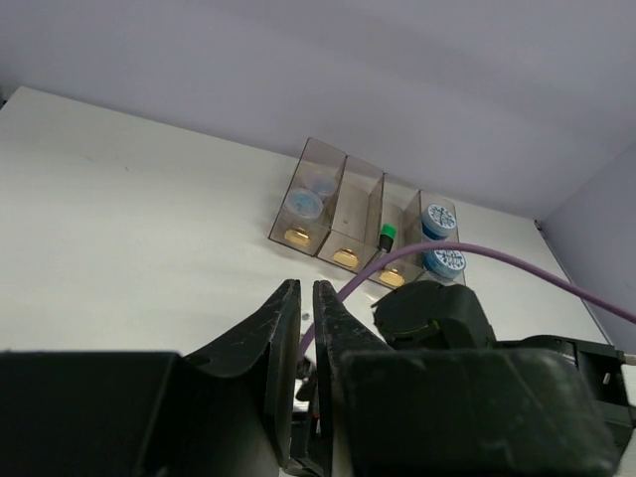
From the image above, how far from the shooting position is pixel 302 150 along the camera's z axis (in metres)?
0.758

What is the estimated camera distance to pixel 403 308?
0.898 feet

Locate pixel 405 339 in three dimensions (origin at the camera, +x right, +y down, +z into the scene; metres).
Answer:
(0.057, 0.064, 0.260)

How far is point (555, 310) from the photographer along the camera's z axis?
0.766 m

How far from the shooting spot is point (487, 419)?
0.100ft

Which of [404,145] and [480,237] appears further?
[480,237]

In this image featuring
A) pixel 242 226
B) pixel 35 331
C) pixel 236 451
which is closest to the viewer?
pixel 236 451

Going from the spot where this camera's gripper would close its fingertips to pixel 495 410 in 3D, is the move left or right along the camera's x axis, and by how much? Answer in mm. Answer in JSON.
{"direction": "right", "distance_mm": 20}

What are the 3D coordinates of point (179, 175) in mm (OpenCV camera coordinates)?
(-222, -108, 609)

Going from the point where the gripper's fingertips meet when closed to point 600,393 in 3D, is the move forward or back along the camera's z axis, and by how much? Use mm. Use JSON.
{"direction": "forward", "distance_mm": 96}

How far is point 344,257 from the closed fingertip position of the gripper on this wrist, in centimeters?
43.4

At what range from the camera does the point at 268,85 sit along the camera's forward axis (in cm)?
65.4

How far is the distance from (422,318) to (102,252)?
1.316ft

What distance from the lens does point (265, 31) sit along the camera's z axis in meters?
0.589

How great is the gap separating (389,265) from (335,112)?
30.6 cm

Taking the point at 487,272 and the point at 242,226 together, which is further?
the point at 487,272

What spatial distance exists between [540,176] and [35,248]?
95.3 cm

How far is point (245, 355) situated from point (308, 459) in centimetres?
24.8

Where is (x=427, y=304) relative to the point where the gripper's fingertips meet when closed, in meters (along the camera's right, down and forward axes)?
(0.079, 0.025, 0.115)

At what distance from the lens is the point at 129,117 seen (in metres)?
0.651

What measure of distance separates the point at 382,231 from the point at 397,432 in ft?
2.199

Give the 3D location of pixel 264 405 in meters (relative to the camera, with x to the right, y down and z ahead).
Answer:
(-0.011, 0.033, 0.079)

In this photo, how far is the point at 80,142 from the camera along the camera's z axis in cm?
57.3

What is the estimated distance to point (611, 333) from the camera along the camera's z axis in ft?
2.641

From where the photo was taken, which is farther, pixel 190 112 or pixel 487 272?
pixel 487 272

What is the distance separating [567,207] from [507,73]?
1.464 ft

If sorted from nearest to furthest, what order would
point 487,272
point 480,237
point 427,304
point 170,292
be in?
point 427,304, point 170,292, point 487,272, point 480,237
